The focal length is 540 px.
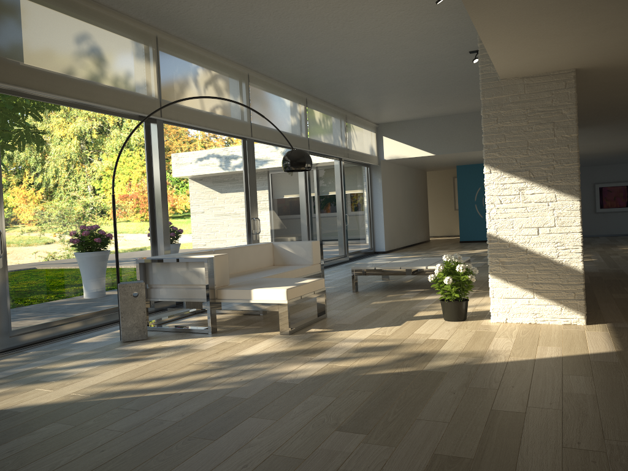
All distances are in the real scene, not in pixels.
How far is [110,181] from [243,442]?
3.79 meters

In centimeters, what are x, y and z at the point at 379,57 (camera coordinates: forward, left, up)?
(735, -89, 231)

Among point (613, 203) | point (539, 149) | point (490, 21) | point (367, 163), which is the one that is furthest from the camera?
point (613, 203)

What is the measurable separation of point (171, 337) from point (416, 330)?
200 centimetres

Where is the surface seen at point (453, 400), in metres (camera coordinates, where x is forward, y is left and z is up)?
(2.66, -0.68, -0.84)

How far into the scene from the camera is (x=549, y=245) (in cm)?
424

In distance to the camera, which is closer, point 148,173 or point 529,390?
point 529,390

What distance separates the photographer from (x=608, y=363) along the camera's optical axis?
3129 millimetres

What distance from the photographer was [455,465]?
1984 millimetres

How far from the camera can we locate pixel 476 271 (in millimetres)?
4623

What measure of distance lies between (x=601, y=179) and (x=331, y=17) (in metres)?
11.9

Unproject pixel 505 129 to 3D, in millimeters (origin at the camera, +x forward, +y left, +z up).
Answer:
(4336, -1528, 788)

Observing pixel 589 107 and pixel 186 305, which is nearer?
pixel 186 305

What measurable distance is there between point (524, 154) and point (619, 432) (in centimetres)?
256

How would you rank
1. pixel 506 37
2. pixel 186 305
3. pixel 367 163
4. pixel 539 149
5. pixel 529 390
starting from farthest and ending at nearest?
pixel 367 163 > pixel 186 305 > pixel 539 149 > pixel 506 37 > pixel 529 390

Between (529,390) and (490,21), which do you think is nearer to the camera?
(529,390)

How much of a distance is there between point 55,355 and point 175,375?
1.29m

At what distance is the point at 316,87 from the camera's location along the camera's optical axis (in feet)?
29.1

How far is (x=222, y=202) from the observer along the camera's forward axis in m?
6.99

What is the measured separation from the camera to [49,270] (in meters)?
4.70

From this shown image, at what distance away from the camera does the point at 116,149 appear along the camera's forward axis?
5.46 m

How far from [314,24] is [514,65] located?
2.72 metres

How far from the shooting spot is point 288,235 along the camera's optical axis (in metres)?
8.61
